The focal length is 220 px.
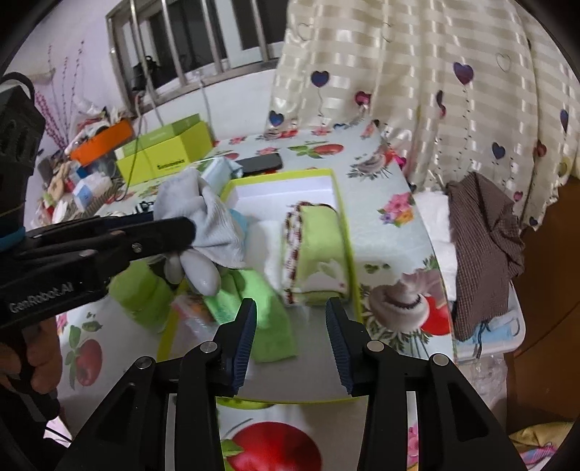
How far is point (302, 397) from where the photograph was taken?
0.13 metres

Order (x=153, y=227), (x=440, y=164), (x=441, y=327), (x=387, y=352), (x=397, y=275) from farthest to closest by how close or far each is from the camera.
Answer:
(x=440, y=164), (x=397, y=275), (x=441, y=327), (x=153, y=227), (x=387, y=352)

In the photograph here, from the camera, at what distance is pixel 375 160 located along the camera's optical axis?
0.34 metres

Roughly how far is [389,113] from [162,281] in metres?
0.59

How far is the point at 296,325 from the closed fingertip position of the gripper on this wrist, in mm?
56

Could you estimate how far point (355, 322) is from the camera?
9.3 centimetres

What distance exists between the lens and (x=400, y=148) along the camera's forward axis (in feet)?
1.69

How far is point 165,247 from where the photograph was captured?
111 mm

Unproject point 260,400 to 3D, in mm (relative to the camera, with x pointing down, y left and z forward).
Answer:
(104, 19, 123)

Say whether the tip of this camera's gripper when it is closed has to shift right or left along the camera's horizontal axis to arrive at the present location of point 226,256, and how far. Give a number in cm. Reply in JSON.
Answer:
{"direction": "left", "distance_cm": 4.0}

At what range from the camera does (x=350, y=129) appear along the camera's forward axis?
484mm

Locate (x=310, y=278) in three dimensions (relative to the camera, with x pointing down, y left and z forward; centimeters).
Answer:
(2.5, -1.6, 17.0)

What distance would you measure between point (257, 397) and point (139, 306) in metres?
0.13

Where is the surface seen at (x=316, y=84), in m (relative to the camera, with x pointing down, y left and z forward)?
(-0.377, -0.062, 0.418)

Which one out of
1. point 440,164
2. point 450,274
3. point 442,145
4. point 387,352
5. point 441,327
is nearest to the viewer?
point 387,352

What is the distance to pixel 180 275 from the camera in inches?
4.97

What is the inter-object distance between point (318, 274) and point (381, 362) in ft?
0.36

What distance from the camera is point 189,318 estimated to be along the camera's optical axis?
0.489 feet

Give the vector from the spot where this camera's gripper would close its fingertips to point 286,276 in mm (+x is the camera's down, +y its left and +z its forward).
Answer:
(-13, 3, 46)

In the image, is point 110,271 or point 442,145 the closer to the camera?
point 110,271

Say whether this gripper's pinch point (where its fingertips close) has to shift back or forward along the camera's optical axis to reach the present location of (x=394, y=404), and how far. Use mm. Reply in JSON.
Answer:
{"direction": "back", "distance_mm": 83}

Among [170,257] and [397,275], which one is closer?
[170,257]

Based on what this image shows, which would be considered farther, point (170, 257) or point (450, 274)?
point (450, 274)

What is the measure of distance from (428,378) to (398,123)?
0.60 m

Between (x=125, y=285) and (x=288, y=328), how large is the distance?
151mm

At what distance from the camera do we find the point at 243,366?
0.255 ft

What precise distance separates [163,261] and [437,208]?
0.55 metres
